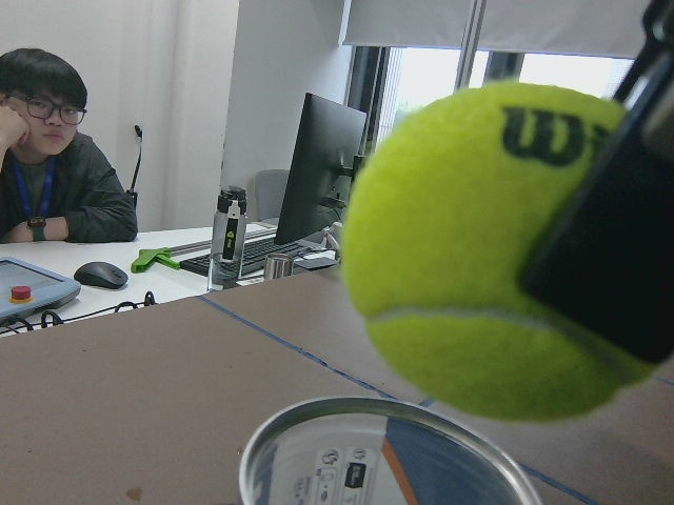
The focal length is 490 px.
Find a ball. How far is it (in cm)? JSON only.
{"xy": [457, 197], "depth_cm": 8.2}
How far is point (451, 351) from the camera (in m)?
0.090
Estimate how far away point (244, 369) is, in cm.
58.1
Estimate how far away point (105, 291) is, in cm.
98.7
